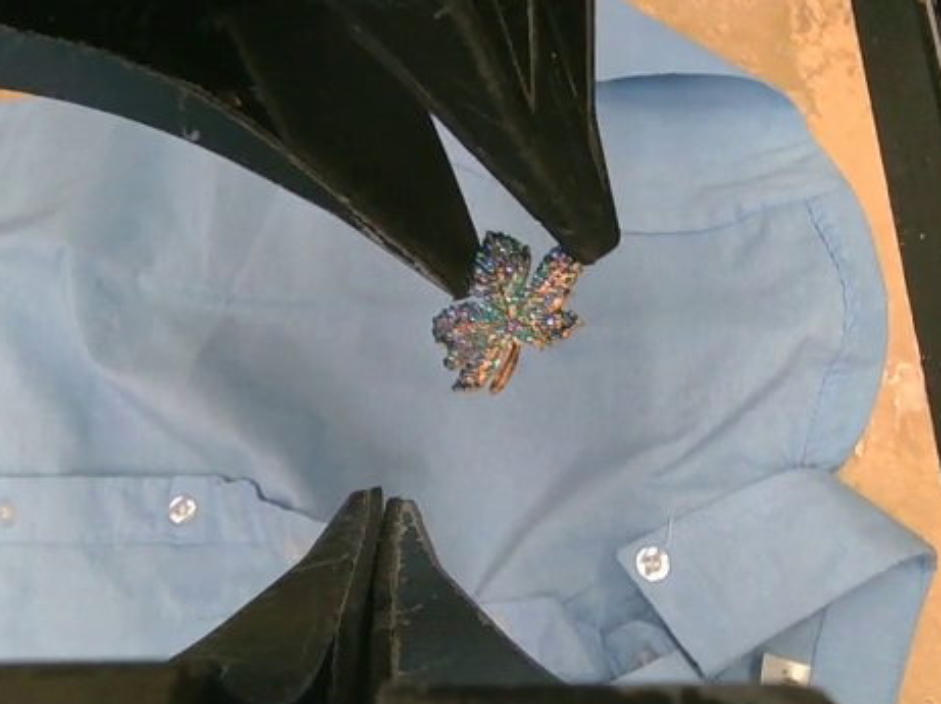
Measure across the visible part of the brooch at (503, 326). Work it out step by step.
Physical size ≈ 3.4 cm
Opposite edges: (464, 390), (550, 251)
Size in pixels = √((550 − 464)² + (390 − 251)²) = 163 px
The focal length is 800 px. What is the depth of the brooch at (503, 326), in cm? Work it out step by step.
Depth = focal length × physical size ÷ size in pixels = 800 × 3.4 ÷ 163 = 16.7 cm
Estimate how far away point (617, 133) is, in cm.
35.3
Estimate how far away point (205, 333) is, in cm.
34.8
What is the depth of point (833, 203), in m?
0.316
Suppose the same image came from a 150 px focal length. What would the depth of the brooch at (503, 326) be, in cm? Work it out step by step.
Depth = focal length × physical size ÷ size in pixels = 150 × 3.4 ÷ 163 = 3.1 cm
